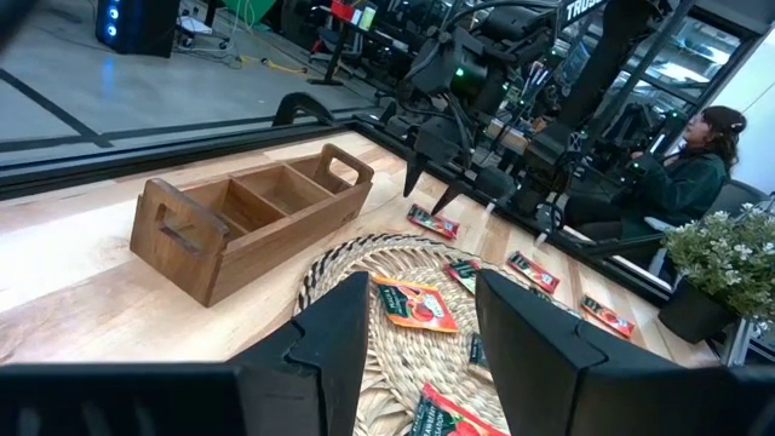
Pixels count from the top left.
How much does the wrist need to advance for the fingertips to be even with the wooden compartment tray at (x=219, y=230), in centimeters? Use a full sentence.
Along the tool axis, the wooden compartment tray at (x=219, y=230) sits beyond the tool tip by 14.1 cm.

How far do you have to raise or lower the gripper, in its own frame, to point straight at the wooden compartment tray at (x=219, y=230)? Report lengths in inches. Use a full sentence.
The TCP, moving up or down in the gripper frame to center on the wooden compartment tray at (x=219, y=230), needs to go 1.4 in down.

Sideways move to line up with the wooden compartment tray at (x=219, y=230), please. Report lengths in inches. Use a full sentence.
I need to move sideways to line up with the wooden compartment tray at (x=219, y=230), and the move is 4.8 in to the left.

